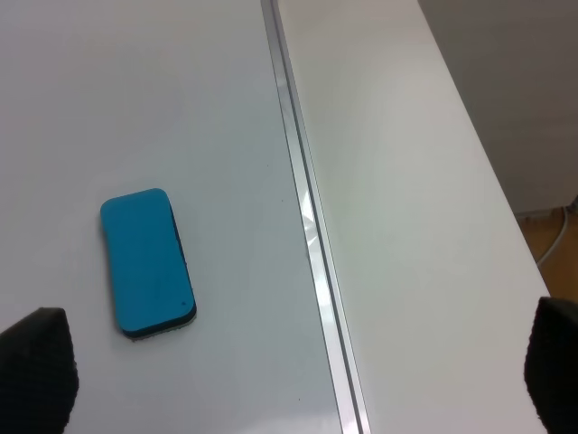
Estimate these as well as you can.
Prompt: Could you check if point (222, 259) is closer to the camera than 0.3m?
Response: no

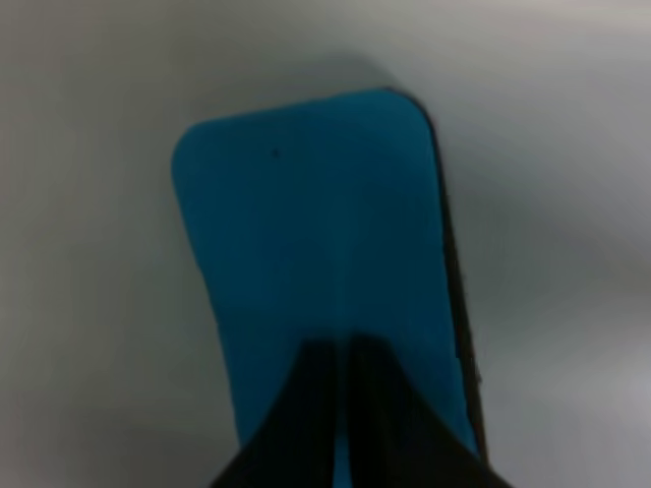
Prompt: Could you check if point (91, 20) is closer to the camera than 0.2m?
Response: yes

